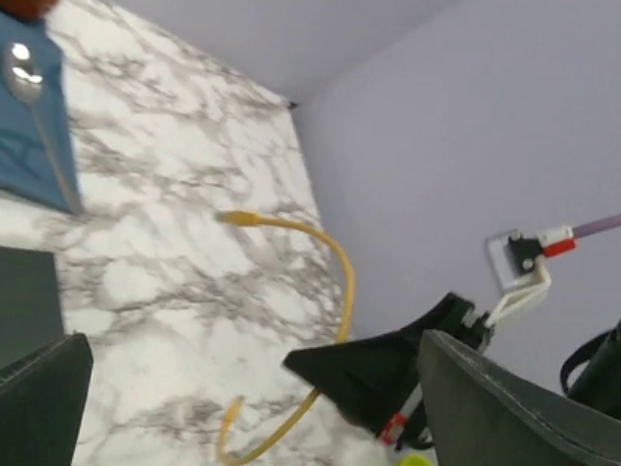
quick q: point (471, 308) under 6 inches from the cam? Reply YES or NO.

NO

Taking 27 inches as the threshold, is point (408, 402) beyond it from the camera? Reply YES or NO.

NO

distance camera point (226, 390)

59.1 centimetres

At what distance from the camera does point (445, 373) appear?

12.6 centimetres

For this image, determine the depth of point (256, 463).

57.9 centimetres

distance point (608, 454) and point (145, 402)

48.4 centimetres

